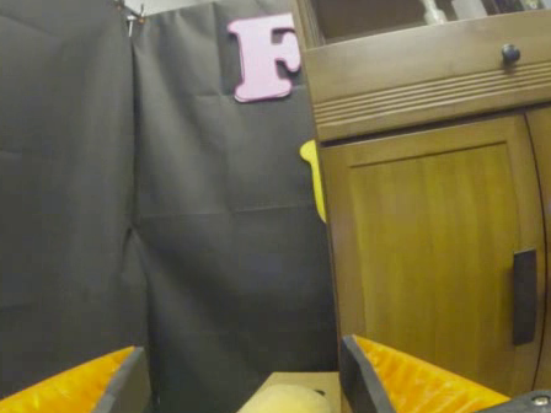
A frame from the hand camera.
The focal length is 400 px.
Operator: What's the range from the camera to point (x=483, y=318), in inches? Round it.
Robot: The camera is 12 inches from point (x=483, y=318).
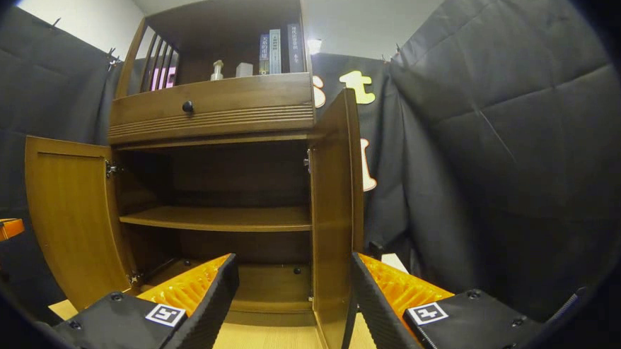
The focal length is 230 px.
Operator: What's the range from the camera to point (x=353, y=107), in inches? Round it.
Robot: The camera is 8 inches from point (x=353, y=107).
